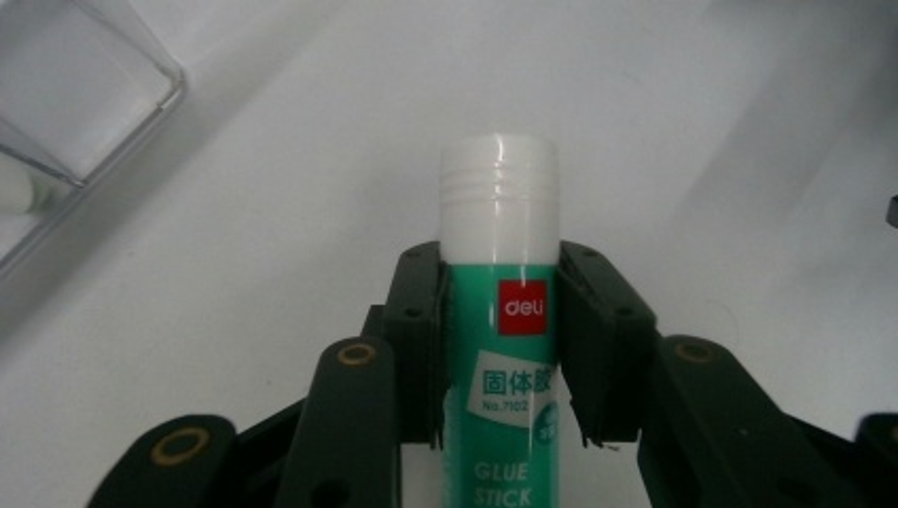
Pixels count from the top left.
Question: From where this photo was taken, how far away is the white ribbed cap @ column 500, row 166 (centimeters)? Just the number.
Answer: 8.4

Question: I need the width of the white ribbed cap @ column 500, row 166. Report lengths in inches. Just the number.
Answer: 0.9

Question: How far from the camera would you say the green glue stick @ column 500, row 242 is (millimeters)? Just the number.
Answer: 83

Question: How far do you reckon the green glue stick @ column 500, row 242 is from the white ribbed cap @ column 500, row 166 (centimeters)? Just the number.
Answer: 1.4

